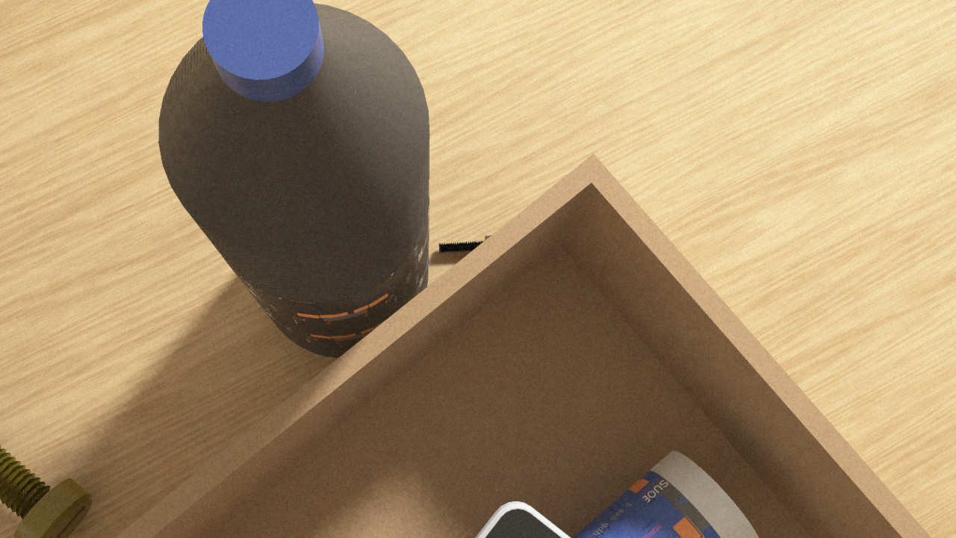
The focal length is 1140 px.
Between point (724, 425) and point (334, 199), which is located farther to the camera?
point (724, 425)

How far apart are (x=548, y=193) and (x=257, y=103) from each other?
20.1cm

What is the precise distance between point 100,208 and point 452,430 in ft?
0.717

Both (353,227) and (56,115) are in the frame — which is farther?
(56,115)

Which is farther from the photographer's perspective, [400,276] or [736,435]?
[736,435]

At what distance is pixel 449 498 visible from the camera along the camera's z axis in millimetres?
574

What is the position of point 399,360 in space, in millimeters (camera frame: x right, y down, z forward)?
(-37, 43, 532)

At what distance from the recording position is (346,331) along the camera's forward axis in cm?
50.9

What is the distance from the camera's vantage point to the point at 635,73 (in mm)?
630

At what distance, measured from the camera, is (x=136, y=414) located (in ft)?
1.898

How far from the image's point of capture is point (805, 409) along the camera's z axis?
1.552 ft

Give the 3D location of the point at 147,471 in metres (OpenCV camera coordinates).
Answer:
(-0.166, 0.102, 0.573)

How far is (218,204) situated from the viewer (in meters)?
0.351

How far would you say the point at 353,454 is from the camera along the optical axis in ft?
1.890

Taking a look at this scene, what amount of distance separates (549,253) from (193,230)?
0.188 metres

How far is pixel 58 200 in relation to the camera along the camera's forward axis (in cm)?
60.0

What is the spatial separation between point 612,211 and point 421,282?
100 mm

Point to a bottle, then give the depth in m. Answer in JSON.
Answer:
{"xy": [304, 164], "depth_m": 0.332}
